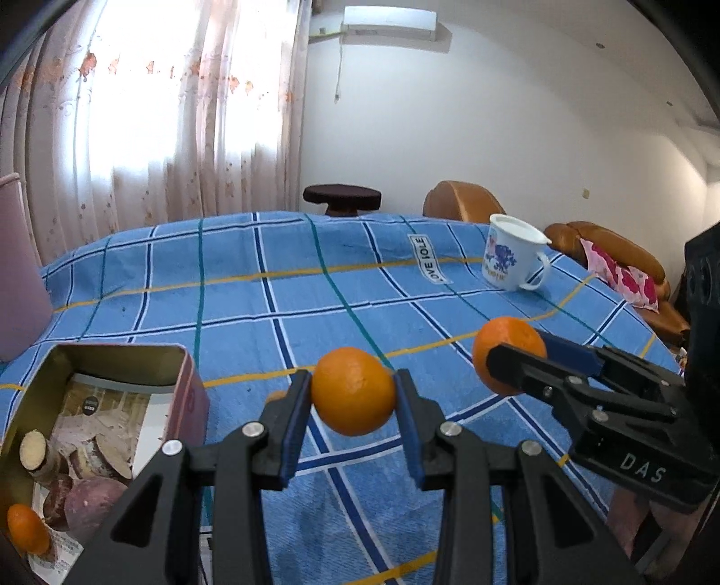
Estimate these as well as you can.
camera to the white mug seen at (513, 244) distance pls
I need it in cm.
33.1 cm
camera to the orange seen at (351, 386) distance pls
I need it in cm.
10.3 cm
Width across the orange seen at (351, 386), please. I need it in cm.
3.8 cm
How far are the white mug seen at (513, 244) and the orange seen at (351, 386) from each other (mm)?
343 mm
